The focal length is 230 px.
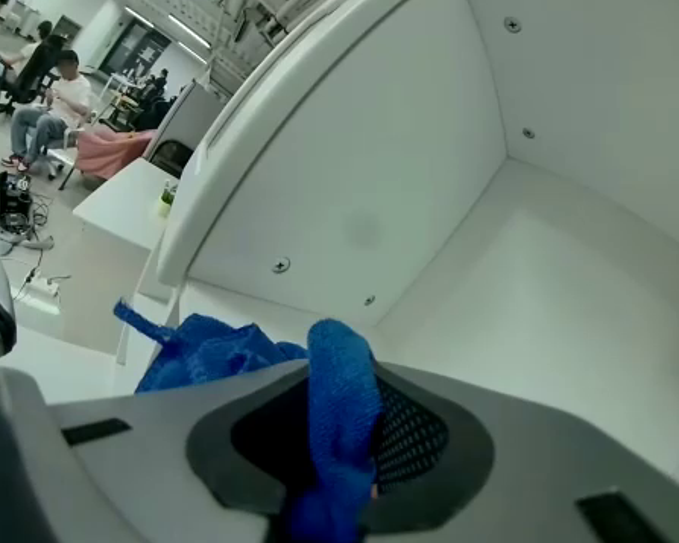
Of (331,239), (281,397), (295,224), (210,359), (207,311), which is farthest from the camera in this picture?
(331,239)

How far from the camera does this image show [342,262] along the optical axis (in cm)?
20.3

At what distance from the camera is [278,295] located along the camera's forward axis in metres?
0.188

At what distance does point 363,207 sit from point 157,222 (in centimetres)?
129.4

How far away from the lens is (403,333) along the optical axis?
290 mm

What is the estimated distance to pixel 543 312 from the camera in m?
0.192

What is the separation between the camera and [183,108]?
4.880 ft

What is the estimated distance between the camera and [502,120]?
0.652ft

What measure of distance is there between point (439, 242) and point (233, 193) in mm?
242

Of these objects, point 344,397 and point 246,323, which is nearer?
point 344,397

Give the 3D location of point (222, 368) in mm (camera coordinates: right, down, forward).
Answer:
(-58, 49, 105)

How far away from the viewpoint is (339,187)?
156 millimetres

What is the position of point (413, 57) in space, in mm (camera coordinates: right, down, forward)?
(51, -149, 117)

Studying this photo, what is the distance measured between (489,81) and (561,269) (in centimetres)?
21.1

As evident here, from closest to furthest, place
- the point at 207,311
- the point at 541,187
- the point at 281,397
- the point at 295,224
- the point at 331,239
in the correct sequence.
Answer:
1. the point at 281,397
2. the point at 207,311
3. the point at 295,224
4. the point at 331,239
5. the point at 541,187

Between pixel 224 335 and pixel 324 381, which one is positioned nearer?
pixel 324 381

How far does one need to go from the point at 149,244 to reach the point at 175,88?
4.546 metres

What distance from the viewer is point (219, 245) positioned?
0.449 feet

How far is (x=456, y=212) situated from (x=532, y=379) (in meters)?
0.205

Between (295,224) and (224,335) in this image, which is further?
(295,224)

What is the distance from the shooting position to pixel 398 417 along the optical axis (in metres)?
0.080

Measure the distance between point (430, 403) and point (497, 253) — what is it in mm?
240

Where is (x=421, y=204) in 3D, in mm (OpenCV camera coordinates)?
(81, -65, 212)
